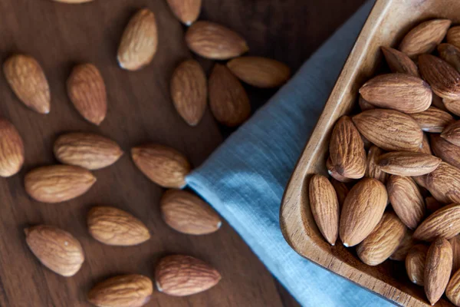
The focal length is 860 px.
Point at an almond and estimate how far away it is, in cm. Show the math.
Pixel: (57, 183)
Endpoints: (25, 186), (95, 179)
Span in pixels = sqrt((95 - 25)^2 + (186 - 179)^2) = 70 px
Physical span: about 2.4 cm
Depth = focal length * physical span / span in pixels = 860 * 2.4 / 70 = 29.5 cm
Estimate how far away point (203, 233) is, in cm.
30.4
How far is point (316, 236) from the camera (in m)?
0.256
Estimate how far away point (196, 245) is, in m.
0.305
